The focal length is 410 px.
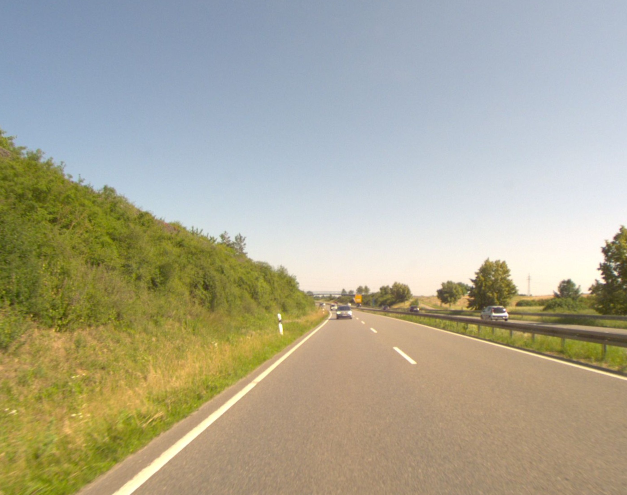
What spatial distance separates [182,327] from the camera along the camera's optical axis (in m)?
16.5

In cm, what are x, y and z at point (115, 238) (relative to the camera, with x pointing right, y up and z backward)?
(-677, 18, -1498)

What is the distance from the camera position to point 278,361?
1231cm

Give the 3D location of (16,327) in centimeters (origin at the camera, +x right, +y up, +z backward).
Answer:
(-561, -159, -810)

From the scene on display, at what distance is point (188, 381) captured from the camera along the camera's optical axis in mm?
8485

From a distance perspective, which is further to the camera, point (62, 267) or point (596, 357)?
point (62, 267)

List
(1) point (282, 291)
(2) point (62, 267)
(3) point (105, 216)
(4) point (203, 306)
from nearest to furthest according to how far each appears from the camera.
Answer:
(2) point (62, 267) → (3) point (105, 216) → (4) point (203, 306) → (1) point (282, 291)

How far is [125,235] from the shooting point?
16.4m

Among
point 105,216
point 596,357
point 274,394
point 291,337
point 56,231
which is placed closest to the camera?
point 274,394

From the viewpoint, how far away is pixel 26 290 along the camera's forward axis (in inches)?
383

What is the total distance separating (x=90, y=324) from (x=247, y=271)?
22392 millimetres

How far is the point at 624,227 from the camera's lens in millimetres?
28882

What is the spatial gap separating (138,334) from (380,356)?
7.67m

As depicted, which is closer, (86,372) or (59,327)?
(86,372)

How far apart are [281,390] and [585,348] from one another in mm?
9648

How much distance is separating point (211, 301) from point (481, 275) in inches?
1798

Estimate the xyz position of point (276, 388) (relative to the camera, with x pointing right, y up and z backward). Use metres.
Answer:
(-0.72, -2.91, -8.09)

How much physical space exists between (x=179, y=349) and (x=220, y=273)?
9.89 meters

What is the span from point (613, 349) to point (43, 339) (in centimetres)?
1309

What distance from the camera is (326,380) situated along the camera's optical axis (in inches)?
342

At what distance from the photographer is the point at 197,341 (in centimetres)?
1598

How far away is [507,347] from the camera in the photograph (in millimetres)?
13266

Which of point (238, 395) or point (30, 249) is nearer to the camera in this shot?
point (238, 395)
